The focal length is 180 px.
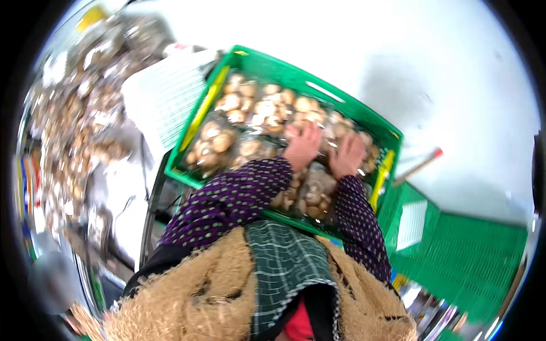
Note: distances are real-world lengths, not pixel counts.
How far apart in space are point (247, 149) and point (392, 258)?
1.542m

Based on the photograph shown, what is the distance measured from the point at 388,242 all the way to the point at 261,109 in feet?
3.027

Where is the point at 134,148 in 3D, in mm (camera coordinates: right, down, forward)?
(-486, -90, 432)

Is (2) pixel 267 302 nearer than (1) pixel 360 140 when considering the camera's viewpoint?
Yes

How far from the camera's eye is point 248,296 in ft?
0.412

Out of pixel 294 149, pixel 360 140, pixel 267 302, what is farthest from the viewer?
pixel 360 140

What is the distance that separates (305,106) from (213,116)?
0.270 metres

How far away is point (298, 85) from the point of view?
1.588ft

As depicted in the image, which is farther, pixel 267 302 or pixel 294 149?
pixel 294 149

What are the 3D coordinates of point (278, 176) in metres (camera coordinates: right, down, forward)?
(-0.002, 0.003, 0.388)

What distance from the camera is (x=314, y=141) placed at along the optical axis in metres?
0.463

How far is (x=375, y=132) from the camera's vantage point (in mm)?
524

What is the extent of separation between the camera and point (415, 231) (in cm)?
130.0

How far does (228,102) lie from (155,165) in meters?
0.287

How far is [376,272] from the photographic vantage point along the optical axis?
9.90 inches

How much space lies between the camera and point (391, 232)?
31.29 inches

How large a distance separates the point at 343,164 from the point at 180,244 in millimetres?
461

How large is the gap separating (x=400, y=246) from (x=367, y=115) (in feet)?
5.096

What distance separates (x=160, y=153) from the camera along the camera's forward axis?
16.44 inches

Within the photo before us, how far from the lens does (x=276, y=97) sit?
0.498 meters

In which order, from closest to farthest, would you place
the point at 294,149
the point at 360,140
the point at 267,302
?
1. the point at 267,302
2. the point at 294,149
3. the point at 360,140

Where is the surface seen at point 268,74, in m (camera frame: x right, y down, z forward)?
(-0.036, -0.330, 0.504)
